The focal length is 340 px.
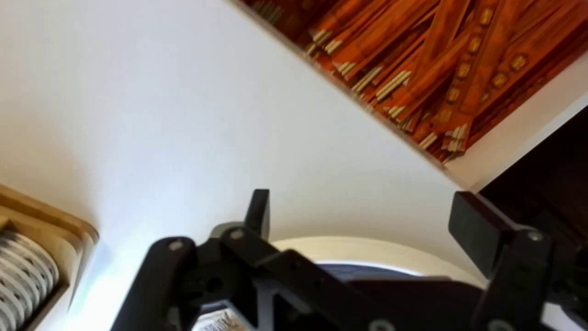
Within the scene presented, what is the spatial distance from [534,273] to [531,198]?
34.5cm

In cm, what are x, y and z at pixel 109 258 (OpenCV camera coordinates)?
(-20.4, 9.9, 36.8)

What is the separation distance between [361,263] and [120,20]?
0.924ft

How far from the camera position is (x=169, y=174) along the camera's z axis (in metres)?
0.311

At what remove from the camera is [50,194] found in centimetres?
32.8

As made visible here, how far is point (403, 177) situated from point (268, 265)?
0.230 meters

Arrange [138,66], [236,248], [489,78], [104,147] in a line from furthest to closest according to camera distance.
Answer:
[489,78] → [104,147] → [138,66] → [236,248]

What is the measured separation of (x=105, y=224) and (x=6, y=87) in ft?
0.485

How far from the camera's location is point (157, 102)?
277 mm

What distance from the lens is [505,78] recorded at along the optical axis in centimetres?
37.1

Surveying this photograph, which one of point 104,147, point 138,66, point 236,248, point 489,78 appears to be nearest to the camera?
point 236,248

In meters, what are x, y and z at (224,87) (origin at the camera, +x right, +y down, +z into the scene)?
(-0.056, -0.063, 0.267)

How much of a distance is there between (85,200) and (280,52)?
0.791 ft

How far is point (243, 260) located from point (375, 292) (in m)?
0.039

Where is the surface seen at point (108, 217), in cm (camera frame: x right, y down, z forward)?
(-18.9, 5.1, 34.0)

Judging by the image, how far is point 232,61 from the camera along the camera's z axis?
25.7 cm

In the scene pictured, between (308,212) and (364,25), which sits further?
(364,25)

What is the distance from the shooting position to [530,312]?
73 millimetres

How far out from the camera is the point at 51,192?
32.8 centimetres

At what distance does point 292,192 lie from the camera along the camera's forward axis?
12.28 inches

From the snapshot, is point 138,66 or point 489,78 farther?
point 489,78

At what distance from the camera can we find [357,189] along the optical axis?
0.306 metres
